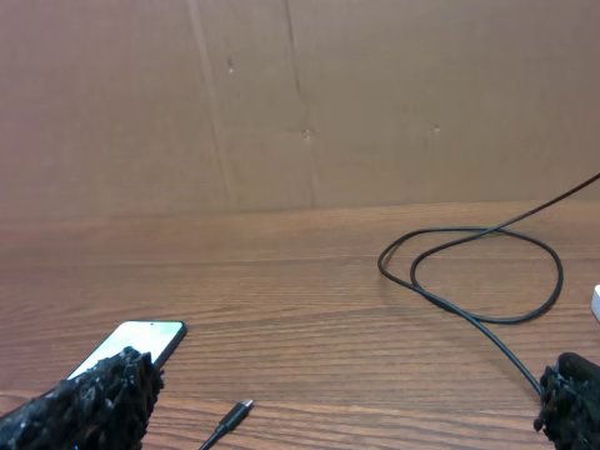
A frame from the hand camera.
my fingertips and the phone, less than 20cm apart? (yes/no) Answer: no
